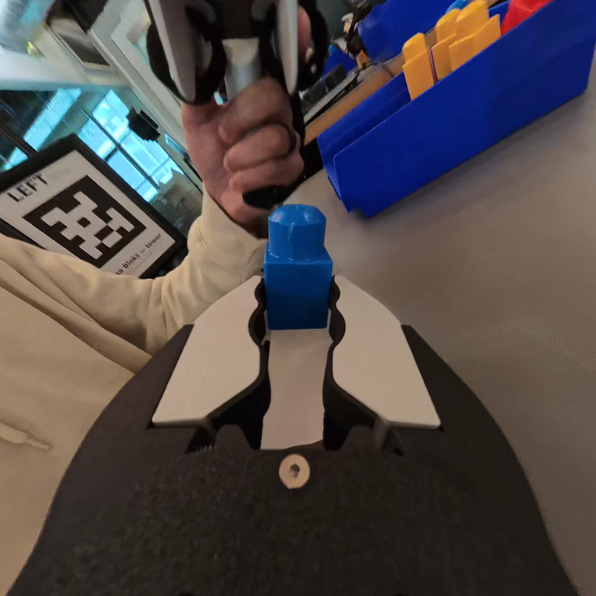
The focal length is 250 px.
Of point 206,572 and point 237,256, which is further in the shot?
point 237,256

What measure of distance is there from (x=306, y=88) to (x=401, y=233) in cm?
19.1

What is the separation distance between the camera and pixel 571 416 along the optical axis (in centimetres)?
12.3

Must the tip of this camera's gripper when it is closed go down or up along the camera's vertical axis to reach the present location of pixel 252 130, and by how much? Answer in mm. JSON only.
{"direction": "up", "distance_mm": 109}

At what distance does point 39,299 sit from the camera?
0.984ft

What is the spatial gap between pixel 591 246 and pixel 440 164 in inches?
7.96

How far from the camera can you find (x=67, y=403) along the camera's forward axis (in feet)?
0.877

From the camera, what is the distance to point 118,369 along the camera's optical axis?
319 millimetres

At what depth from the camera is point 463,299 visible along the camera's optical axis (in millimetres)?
196

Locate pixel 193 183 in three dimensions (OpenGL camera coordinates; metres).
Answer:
(-1.797, 1.963, -4.302)

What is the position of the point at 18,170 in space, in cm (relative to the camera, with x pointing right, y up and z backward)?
(-54.1, 24.7, -48.3)

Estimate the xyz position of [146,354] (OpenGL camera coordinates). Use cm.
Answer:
(-21.9, -8.2, -36.3)

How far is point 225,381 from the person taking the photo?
71 millimetres

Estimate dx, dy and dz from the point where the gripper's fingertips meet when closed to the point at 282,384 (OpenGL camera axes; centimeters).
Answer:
(-1.4, -9.4, -10.1)

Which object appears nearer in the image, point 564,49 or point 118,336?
point 564,49

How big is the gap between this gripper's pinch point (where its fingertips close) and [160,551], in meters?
0.117

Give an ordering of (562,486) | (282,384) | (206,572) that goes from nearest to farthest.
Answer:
(206,572), (562,486), (282,384)

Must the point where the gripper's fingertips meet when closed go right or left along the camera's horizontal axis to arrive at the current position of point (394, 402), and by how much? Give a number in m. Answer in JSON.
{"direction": "right", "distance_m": 0.026}

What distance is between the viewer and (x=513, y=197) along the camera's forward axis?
237 millimetres

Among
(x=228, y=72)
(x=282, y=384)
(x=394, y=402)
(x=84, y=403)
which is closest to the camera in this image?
(x=394, y=402)

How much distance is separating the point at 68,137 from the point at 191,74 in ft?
2.022

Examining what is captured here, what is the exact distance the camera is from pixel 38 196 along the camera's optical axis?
499 millimetres

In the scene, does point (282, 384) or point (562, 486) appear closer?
point (562, 486)

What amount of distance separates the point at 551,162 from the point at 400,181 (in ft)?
0.464

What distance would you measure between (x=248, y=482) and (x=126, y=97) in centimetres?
554.3

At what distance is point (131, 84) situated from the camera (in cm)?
375.6

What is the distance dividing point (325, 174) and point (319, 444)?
2.036ft
